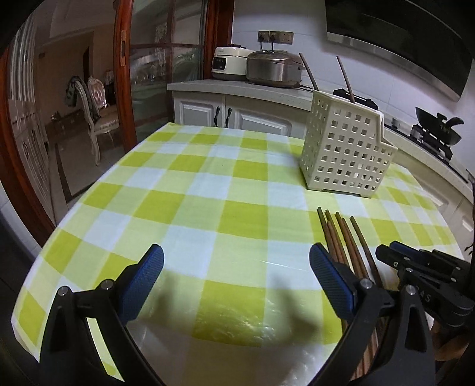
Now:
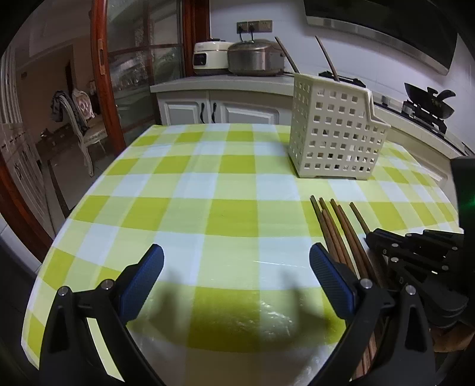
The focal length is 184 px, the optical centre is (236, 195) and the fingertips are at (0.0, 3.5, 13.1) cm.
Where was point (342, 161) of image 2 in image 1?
[349, 177]
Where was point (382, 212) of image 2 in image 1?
[382, 229]
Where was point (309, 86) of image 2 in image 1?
[327, 104]
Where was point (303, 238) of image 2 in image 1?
[308, 244]
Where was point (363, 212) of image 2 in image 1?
[363, 227]
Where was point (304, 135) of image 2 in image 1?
[317, 150]
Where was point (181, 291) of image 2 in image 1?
[190, 284]
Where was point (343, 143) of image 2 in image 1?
[353, 161]
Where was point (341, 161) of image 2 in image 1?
[349, 178]
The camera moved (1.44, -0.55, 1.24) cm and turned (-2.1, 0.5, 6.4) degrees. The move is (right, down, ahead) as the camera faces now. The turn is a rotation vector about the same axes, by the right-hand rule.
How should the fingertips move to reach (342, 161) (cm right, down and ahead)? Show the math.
In image 1: (349, 177)
Lens distortion: too large to triangulate
Depth by eye ≈ 24.1 cm
Right of the camera ≈ 15.9 cm
Down from the camera ≈ -5.2 cm
Offset = (right, down, depth) - fingertips = (15.9, -5.2, 24.1) - (0.0, 3.5, 13.1) = (15.9, -8.7, 11.0) cm
Between the fingers? no
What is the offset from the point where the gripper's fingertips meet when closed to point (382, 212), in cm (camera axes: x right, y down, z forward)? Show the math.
In image 1: (382, 229)
Lens distortion: too large to triangulate
Depth by eye ≈ 20.7 cm
Right of the camera ≈ 21.4 cm
Down from the camera ≈ 2.5 cm
Offset = (right, down, depth) - fingertips = (21.4, 2.5, 20.7) - (0.0, 3.5, 13.1) = (21.4, -1.0, 7.6) cm
Between the fingers? no
